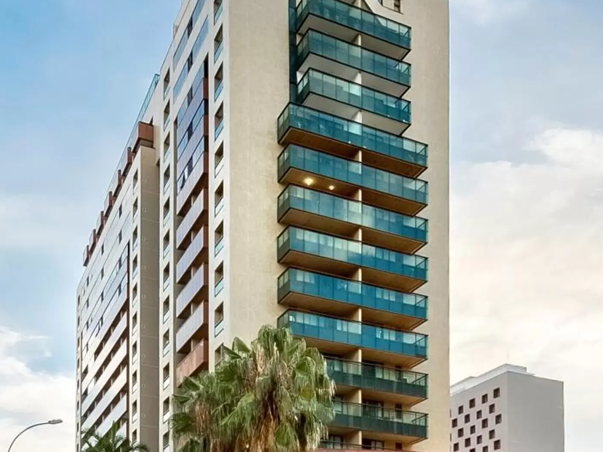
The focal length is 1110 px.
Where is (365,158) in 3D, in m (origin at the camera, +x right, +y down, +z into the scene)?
(4.12, -4.31, 71.47)

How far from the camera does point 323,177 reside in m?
67.9

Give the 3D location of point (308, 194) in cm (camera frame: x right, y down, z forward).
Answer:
(46, -187, 6707)

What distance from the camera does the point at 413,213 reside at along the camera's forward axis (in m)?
72.1

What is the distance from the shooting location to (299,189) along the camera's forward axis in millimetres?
67007

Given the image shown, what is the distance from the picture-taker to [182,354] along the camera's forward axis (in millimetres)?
77093

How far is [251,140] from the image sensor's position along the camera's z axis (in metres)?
68.3

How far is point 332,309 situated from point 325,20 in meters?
18.2

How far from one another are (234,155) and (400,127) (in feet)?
40.2

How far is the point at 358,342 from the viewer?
2598 inches

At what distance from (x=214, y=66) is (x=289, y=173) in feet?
31.5

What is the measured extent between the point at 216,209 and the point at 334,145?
833 centimetres

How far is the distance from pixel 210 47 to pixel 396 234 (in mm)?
17259

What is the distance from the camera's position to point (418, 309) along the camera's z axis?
69.2m

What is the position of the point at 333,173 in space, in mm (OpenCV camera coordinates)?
(1984, -3159, 68168)

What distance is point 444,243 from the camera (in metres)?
74.6

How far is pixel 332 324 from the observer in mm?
65571

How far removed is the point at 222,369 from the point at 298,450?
16.1ft
